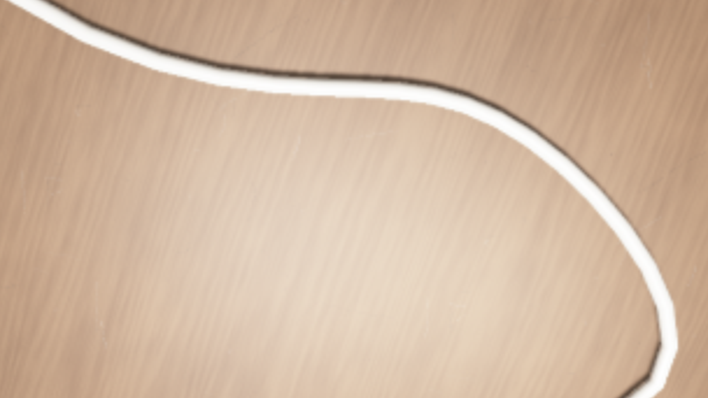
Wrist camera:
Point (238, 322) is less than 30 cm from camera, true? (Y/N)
N
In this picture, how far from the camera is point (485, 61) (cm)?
Roughly 38.9 cm.
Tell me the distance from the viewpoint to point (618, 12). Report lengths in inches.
Approximately 15.3 in.
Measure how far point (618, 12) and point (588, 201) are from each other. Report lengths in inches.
Just about 2.8 in.
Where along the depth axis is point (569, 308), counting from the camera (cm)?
Roughly 41.8 cm from the viewpoint.
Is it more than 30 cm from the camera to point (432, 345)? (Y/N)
Y
